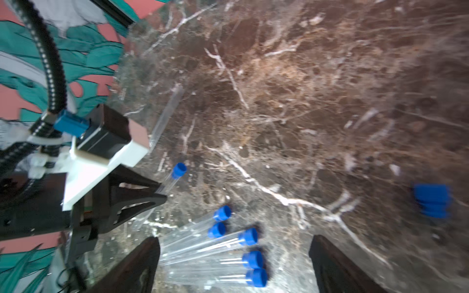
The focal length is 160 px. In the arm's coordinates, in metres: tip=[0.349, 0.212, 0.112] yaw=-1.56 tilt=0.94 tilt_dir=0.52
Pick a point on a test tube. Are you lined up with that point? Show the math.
Test tube: pixel (238, 277)
Spot straight below the gripper: (284, 229)
Offset right in the image ≈ -0.060 m
Offset up in the image ≈ -0.051 m
Image right, in the arm's axes = (cos(yaw), sin(yaw)) = (cos(-1.56), sin(-1.56)) = (0.011, -1.000)
Image up, in the arm's axes = (-sin(yaw), cos(yaw)) = (1.000, 0.011)
Move = offset right × image right + offset up × image up = -0.060 × (0.011, -1.000) + (-0.051) × (1.000, 0.011) = (-0.052, 0.059) m
Goal = tip + move = (0.349, 0.212) + (-0.052, 0.059) = (0.297, 0.271) m
Distance to move = √((-0.052)² + 0.059²) = 0.079 m
Lined up (within 0.02 m)? 0.079 ≥ 0.02, so no
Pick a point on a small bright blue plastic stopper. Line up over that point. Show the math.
Small bright blue plastic stopper: pixel (217, 230)
Spot straight below the gripper: (284, 229)
Offset right in the image ≈ -0.079 m
Offset up in the image ≈ -0.004 m
Image right, in the arm's axes = (cos(yaw), sin(yaw)) = (cos(-1.56), sin(-1.56)) = (0.011, -1.000)
Image up, in the arm's axes = (-sin(yaw), cos(yaw)) = (1.000, 0.011)
Move = offset right × image right + offset up × image up = -0.079 × (0.011, -1.000) + (-0.004) × (1.000, 0.011) = (-0.005, 0.079) m
Goal = tip + move = (0.349, 0.212) + (-0.005, 0.079) = (0.344, 0.291) m
Distance to move = √((-0.005)² + 0.079²) = 0.079 m
Lined up to begin with (within 0.02 m)? 0.079 ≥ 0.02, so no
